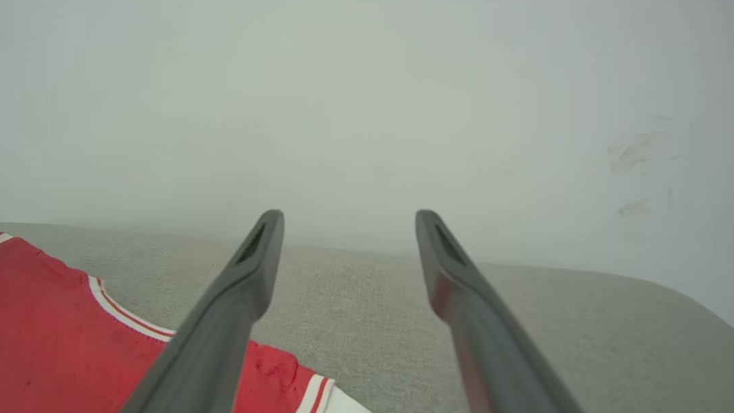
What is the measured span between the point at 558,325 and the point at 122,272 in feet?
1.501

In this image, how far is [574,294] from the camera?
367mm

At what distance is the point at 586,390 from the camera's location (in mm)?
251

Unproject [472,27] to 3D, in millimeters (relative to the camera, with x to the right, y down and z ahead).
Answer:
(150, -255, 471)

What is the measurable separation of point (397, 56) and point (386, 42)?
0.086ft

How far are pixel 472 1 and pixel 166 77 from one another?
50.1cm

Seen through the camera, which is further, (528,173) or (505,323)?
(528,173)

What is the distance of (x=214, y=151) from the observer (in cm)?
57.6

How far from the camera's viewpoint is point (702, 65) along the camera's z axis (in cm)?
46.1

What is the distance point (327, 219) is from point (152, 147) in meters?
0.356

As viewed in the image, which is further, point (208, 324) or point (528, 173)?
point (528, 173)

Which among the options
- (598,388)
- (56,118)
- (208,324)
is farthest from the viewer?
(56,118)

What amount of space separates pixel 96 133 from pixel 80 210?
19.5 centimetres

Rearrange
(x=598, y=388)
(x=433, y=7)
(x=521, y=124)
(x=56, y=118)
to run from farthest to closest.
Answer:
1. (x=56, y=118)
2. (x=521, y=124)
3. (x=433, y=7)
4. (x=598, y=388)

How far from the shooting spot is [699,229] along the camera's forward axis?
54.9 cm

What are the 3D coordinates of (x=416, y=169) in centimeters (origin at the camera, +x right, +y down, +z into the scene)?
(8.2, -6.3, 55.6)

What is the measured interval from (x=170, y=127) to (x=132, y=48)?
0.142m

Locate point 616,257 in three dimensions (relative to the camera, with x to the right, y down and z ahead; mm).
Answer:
(426, 87, 581)

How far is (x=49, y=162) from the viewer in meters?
0.622

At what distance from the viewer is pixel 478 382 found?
0.212ft

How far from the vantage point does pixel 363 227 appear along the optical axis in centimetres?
60.5

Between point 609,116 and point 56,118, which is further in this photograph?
point 56,118

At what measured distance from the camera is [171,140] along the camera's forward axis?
0.577 meters
